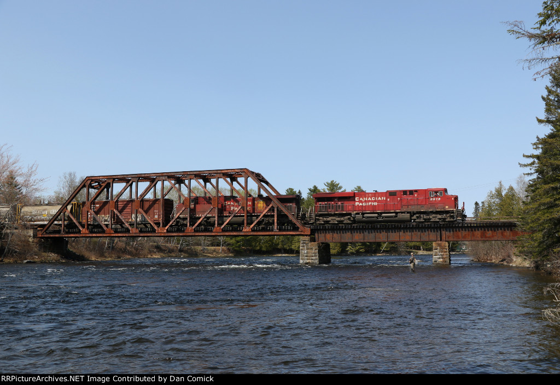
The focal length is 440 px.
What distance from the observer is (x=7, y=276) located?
35.3 metres

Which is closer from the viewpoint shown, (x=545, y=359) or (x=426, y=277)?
(x=545, y=359)

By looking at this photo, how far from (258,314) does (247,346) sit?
219 inches

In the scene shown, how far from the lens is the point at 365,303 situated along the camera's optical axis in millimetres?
20516

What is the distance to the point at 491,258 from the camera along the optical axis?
6506 centimetres

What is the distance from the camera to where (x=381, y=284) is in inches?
1158

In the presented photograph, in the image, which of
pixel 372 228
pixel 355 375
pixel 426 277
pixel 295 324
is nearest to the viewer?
pixel 355 375

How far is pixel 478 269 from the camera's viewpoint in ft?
144

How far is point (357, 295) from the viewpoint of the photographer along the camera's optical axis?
78.5 feet

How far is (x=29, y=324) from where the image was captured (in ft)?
51.9

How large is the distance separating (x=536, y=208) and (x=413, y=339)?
2606 centimetres

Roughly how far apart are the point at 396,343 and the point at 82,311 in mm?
13081

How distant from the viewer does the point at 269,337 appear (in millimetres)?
13719

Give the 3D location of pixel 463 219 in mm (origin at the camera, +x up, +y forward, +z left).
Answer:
(-3248, 52531, -22014)

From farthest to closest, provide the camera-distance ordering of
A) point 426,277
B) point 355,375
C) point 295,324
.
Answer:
point 426,277, point 295,324, point 355,375

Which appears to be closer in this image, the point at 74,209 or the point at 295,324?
the point at 295,324

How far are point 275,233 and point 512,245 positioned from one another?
31.9 metres

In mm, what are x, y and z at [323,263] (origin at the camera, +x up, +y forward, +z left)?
(-9179, 56312, -5592)

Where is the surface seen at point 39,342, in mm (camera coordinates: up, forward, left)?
(-4436, 12938, 7102)

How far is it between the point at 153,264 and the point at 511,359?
53.1 m

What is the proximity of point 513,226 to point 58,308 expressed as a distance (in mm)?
45742

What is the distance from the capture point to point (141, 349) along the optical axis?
12.2 metres

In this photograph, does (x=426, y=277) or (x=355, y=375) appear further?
(x=426, y=277)
